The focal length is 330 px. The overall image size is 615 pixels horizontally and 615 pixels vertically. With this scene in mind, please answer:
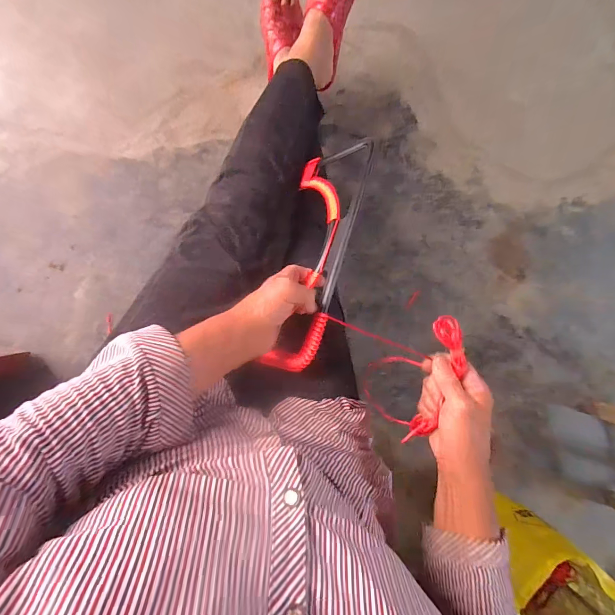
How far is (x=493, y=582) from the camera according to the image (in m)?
0.324

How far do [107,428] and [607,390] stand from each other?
114.3 centimetres

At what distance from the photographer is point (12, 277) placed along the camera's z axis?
27.65 inches

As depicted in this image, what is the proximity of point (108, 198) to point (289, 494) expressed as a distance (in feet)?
2.383

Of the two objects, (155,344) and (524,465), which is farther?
(524,465)

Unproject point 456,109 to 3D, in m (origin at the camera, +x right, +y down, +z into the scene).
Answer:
(0.464, -0.618, 1.044)

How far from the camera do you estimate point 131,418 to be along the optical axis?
0.277 m

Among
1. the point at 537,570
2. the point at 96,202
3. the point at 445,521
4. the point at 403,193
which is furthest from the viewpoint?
the point at 403,193

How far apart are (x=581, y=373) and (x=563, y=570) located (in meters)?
0.485

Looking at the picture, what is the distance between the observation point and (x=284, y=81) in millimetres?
556

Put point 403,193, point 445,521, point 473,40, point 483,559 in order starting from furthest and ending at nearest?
1. point 473,40
2. point 403,193
3. point 445,521
4. point 483,559

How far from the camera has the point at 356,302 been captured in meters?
0.797

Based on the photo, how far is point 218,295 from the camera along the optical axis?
0.408 meters

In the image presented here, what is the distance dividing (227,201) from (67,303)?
1.627 feet

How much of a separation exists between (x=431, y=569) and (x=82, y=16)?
1.136 meters

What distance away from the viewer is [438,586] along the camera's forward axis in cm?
34.7

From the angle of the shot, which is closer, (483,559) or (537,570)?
(483,559)

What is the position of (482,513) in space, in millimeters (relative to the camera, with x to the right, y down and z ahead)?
(178, 210, 341)

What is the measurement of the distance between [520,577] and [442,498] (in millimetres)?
395

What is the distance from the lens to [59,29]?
0.682m

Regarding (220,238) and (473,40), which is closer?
(220,238)

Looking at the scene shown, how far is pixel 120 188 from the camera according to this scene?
2.391 ft

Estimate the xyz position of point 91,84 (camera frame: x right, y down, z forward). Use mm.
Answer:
(-453, -468, 703)
